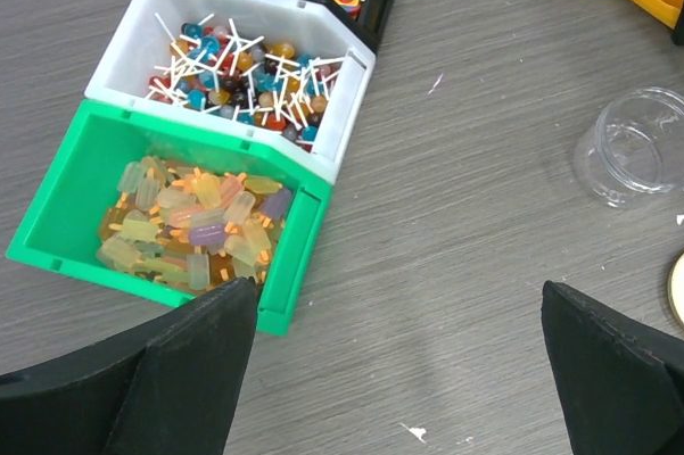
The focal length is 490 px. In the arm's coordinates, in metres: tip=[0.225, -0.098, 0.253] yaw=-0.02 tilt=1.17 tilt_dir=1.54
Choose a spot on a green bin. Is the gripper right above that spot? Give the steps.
Green bin: pixel (49, 239)
Spot straight below the gripper: (394, 343)
Gap right in the image ≈ -0.235 m
Gap up in the image ≈ 0.062 m
Image right, in the arm's axes = (cos(yaw), sin(yaw)) = (cos(-0.02), sin(-0.02)) = (1.000, -0.020)
Image up, in the arm's axes = (-sin(yaw), cos(yaw)) = (0.020, 1.000)
Move = gap right * image right + gap up * image up = -0.235 * (1.000, -0.020) + 0.062 * (0.020, 1.000) = (-0.234, 0.067) m
Target = tip + move = (0.225, -0.098) + (-0.234, 0.067) = (-0.009, -0.031) m
Length of the move = sqrt((-0.234)^2 + 0.067^2) = 0.243 m
Lined up (within 0.02 m)? 0.243 >= 0.02, so no
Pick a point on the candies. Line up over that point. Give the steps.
Candies: pixel (191, 232)
Spot straight below the gripper: (394, 343)
Gap right in the image ≈ -0.151 m
Gap up in the image ≈ 0.076 m
Image right, in the arm's axes = (cos(yaw), sin(yaw)) = (cos(-0.02), sin(-0.02)) = (1.000, -0.020)
Image up, in the arm's axes = (-sin(yaw), cos(yaw)) = (0.020, 1.000)
Move = gap right * image right + gap up * image up = -0.151 * (1.000, -0.020) + 0.076 * (0.020, 1.000) = (-0.149, 0.079) m
Target = tip + move = (0.225, -0.098) + (-0.149, 0.079) = (0.076, -0.019) m
Length of the move = sqrt((-0.149)^2 + 0.079^2) = 0.169 m
Already lined up (within 0.02 m)? 0.169 >= 0.02, so no
